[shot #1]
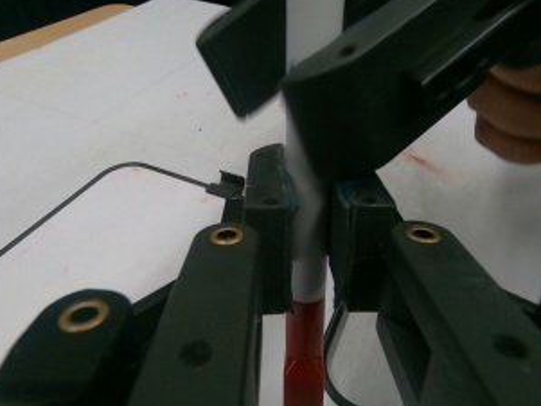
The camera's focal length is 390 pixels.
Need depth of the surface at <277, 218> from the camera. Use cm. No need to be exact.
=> 7
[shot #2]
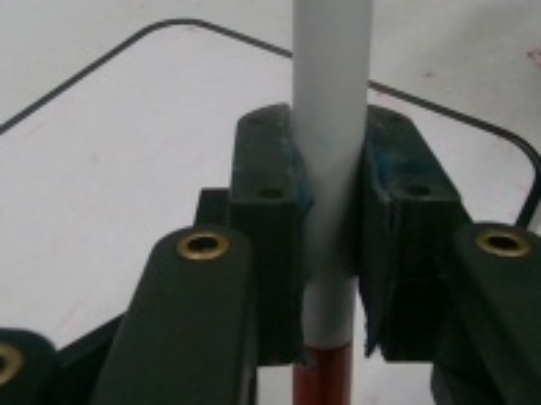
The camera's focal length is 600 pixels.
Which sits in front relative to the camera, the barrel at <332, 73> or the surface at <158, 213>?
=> barrel at <332, 73>
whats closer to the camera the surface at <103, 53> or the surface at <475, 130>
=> surface at <475, 130>
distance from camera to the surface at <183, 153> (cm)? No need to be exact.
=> 19
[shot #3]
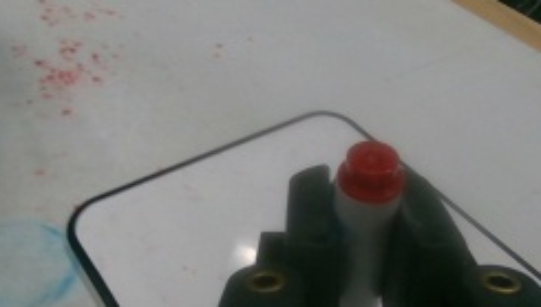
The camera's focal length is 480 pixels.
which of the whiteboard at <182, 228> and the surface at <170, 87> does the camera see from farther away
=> surface at <170, 87>
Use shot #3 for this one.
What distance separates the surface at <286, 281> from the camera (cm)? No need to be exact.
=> 7
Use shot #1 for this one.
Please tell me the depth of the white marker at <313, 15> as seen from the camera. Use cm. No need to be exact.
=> 7
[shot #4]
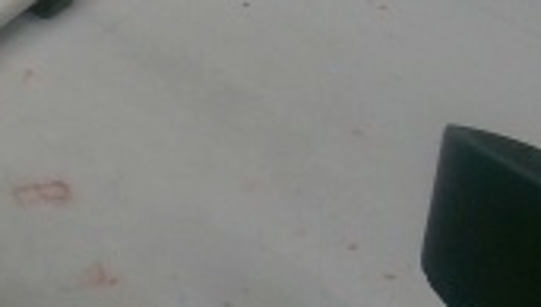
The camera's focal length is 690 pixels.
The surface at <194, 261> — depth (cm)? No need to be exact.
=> 17
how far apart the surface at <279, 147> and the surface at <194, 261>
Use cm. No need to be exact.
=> 5
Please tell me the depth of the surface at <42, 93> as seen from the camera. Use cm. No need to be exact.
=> 19
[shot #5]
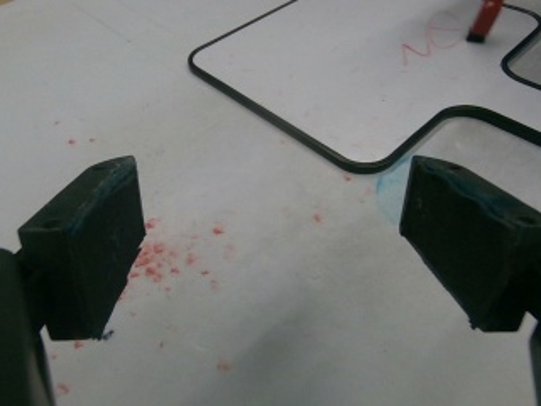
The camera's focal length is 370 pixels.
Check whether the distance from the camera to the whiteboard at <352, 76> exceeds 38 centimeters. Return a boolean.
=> False
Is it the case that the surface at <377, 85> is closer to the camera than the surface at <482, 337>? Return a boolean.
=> False
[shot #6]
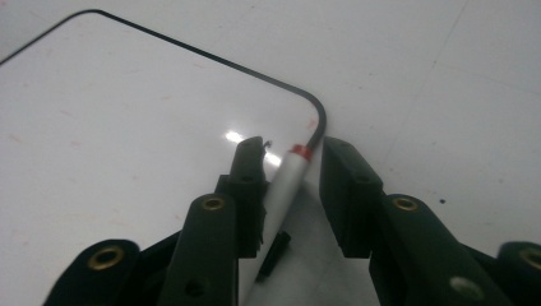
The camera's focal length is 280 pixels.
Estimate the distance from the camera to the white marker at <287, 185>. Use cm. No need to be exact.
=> 9
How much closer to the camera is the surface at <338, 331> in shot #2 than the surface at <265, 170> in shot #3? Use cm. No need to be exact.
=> 15
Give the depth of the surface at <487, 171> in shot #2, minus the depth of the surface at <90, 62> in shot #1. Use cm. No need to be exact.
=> -19
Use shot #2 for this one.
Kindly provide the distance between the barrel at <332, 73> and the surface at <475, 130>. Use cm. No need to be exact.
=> 14
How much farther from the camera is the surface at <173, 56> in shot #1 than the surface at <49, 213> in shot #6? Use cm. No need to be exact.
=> 26
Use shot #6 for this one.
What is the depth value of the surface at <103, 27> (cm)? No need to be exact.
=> 19
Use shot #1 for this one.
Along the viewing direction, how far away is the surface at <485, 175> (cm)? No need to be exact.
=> 25
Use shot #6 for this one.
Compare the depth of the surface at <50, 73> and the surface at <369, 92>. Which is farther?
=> surface at <50, 73>
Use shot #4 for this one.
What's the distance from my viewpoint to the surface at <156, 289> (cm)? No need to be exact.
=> 16
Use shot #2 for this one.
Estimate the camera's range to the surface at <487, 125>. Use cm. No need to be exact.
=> 20
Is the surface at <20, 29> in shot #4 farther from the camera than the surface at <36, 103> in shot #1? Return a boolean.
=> False
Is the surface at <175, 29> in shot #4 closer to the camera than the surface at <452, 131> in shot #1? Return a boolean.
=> True
